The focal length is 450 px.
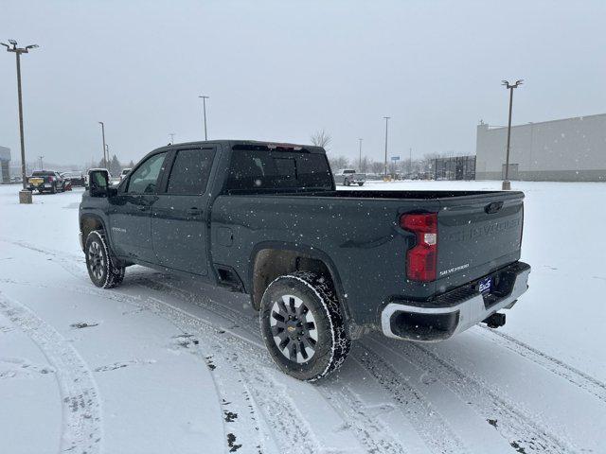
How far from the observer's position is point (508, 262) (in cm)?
387

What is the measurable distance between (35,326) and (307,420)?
319cm

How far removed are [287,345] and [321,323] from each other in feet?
1.50

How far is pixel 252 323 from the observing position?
472cm

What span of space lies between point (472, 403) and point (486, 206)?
1.42 meters

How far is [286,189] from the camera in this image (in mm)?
4785

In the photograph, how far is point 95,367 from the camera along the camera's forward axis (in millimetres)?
3621

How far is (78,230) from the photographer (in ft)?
38.5

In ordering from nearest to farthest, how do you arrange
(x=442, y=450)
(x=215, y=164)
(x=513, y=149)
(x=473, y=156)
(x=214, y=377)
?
(x=442, y=450) < (x=214, y=377) < (x=215, y=164) < (x=513, y=149) < (x=473, y=156)

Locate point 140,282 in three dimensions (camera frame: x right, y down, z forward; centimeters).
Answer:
(-235, 80, 645)

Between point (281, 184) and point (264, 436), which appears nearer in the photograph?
point (264, 436)

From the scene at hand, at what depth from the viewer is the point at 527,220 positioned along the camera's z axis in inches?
488

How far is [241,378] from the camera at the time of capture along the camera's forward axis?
3.48 m

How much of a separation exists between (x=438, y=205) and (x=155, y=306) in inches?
147

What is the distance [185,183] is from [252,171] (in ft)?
2.50

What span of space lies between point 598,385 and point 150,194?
4.60m

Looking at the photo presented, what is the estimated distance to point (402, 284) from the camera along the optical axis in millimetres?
2893

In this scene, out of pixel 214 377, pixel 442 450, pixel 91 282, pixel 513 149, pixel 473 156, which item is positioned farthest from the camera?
pixel 473 156

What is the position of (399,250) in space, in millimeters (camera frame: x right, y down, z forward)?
(618, 149, 2861)

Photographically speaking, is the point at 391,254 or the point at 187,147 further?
the point at 187,147

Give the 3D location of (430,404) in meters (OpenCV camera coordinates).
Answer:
(0.91, 1.27, 3.18)

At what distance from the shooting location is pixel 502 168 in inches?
2309
